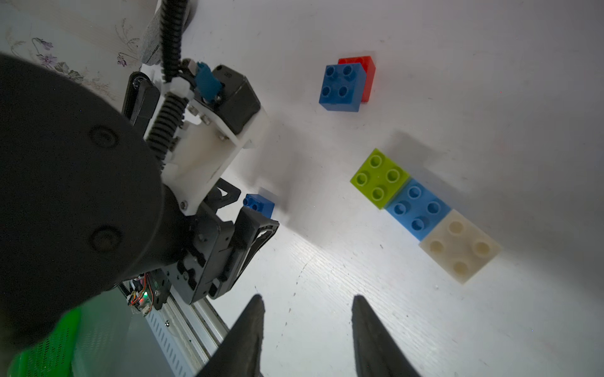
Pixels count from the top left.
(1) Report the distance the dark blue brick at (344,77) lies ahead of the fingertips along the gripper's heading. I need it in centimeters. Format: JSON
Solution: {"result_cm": 13.2}
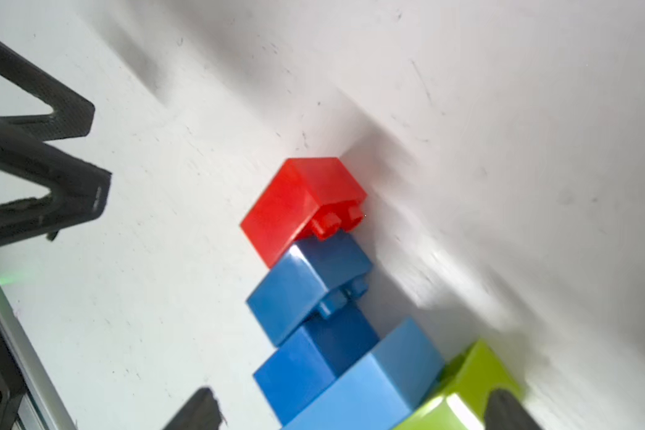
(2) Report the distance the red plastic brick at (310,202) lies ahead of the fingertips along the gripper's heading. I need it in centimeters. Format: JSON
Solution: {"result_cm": 5.0}
